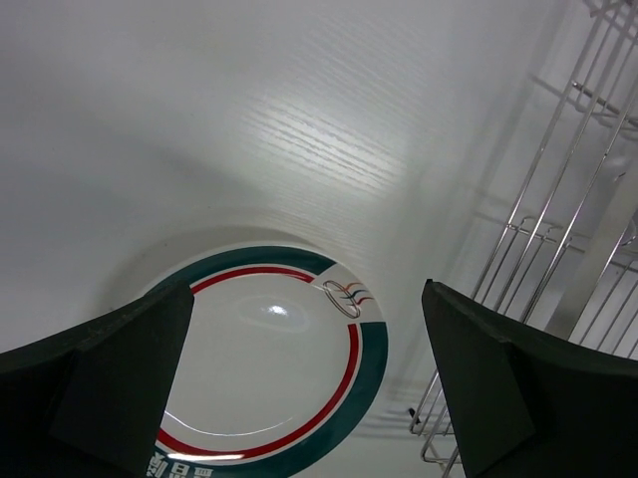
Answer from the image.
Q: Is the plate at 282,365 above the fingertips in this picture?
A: no
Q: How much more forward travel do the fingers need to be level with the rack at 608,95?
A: ~20.8 cm
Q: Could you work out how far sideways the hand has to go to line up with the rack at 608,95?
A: right by 24.0 cm
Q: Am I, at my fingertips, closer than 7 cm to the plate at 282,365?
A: no
